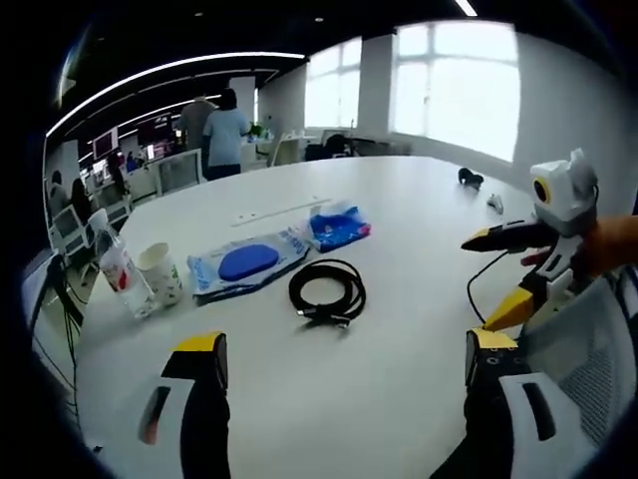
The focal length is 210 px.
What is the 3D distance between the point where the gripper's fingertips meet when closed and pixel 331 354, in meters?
0.118

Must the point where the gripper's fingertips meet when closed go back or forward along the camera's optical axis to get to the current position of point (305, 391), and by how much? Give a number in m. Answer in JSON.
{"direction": "forward", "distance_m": 0.054}

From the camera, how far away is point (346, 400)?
171 mm

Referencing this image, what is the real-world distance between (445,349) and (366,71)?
356.2 centimetres

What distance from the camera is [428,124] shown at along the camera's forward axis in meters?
2.205

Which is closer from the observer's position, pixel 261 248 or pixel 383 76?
pixel 261 248

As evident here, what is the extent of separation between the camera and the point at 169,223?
489mm

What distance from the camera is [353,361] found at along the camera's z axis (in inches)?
8.34

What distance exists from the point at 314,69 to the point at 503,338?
192.41 inches

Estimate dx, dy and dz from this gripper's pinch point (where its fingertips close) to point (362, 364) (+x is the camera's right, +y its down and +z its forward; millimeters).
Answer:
(28, 80, 84)

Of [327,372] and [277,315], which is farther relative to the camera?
[277,315]

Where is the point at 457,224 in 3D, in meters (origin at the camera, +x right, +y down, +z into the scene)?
(0.327, -0.064, 0.524)

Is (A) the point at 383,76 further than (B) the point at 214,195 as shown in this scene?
Yes

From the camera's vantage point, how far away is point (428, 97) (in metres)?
2.022

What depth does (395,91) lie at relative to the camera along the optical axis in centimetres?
230.1

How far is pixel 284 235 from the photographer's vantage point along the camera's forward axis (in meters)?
0.405

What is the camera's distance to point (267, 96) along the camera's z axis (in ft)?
15.461

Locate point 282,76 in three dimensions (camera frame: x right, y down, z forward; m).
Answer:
(-1.467, -4.366, 3.971)

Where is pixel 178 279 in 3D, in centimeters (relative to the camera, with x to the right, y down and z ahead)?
(-25.5, 5.2, 26.1)

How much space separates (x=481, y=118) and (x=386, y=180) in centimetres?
198.6

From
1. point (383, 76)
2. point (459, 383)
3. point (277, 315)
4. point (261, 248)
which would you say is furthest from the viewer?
point (383, 76)

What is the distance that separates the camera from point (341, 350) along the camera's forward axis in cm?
22.4

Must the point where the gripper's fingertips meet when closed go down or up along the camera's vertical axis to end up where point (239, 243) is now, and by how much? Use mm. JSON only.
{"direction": "up", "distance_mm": 56}

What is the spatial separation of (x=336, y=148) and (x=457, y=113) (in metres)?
1.616

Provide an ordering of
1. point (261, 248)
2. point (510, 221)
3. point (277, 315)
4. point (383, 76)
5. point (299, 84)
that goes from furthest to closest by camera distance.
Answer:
point (299, 84), point (383, 76), point (510, 221), point (261, 248), point (277, 315)

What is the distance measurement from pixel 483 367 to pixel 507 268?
1.384 ft

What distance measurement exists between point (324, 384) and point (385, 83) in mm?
3292
